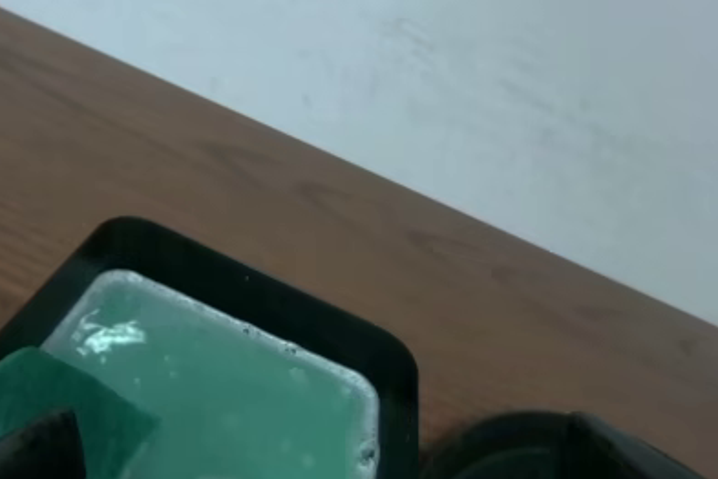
Q: Going 5.6 inches along the direction the fingers point: short of the sponge at (33, 384) still? Reply YES or NO.
A: NO
Q: distance left right from fingers to the sponge at (33, 384)? Round it. Say it as you would aloud.
A: left by four inches
